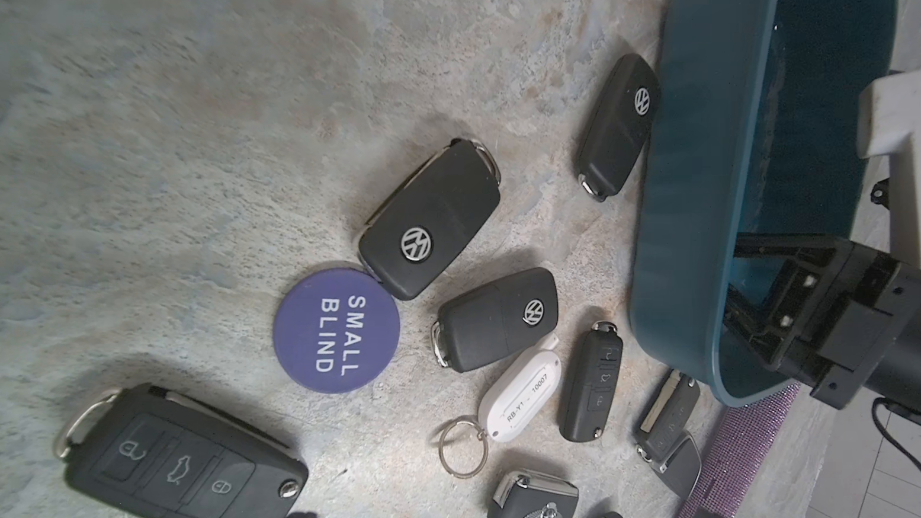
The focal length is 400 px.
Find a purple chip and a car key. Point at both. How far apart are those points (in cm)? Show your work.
Purple chip: pixel (337, 315), depth ≈ 15.3 cm
Car key: pixel (172, 460), depth ≈ 12.2 cm
Offset across the image ≈ 5.5 cm
Depth offset = 15.3 − 12.2 = 3.1 cm
Straight-line distance = √(offset across the image² + depth offset²) = √(5.5² + 3.1²) = 6.3 cm
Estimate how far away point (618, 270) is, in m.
0.248
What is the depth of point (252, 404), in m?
0.145
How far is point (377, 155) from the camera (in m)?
0.153
